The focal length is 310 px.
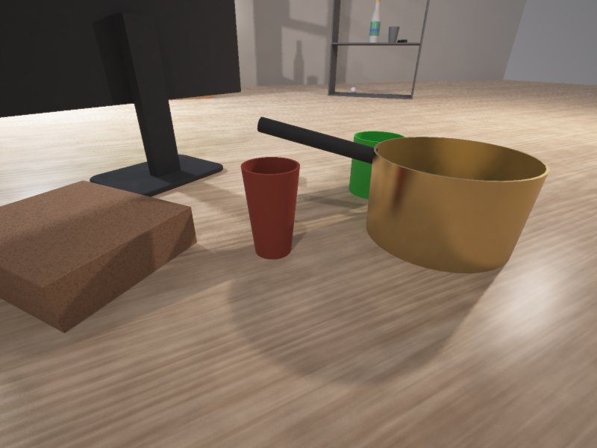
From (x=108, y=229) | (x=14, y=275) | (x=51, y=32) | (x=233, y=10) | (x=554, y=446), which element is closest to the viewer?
(x=554, y=446)

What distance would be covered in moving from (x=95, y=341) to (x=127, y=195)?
8.36 inches

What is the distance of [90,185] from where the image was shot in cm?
44.6

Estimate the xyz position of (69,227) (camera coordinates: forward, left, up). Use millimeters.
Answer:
(337, 251, -4)

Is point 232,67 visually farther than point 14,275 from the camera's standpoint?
Yes

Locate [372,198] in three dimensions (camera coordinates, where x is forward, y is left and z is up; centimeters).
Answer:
(41.3, -9.9, 3.5)

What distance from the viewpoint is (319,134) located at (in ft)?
1.390

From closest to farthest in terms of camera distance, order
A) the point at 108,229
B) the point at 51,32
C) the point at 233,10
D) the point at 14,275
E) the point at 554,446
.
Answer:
the point at 554,446 < the point at 14,275 < the point at 108,229 < the point at 51,32 < the point at 233,10

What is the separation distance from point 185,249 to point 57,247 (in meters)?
0.132

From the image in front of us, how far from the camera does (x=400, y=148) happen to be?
0.476 meters

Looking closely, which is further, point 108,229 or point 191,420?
point 108,229

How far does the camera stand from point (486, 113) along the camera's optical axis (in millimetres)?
1478

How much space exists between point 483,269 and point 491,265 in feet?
0.034

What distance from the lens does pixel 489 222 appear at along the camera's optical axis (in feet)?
1.070

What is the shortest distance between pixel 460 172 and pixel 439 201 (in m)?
0.196

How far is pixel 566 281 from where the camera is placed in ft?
1.144

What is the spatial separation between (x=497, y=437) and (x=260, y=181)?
11.06 inches

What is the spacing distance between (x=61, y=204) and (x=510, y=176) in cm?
59.5

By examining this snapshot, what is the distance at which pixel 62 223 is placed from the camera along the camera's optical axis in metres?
0.344

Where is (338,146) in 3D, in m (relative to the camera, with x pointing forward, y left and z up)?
(0.418, -0.055, 0.106)

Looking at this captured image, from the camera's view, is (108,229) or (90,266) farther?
(108,229)

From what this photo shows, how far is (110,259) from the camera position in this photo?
0.300 meters

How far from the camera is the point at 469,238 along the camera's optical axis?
336 mm
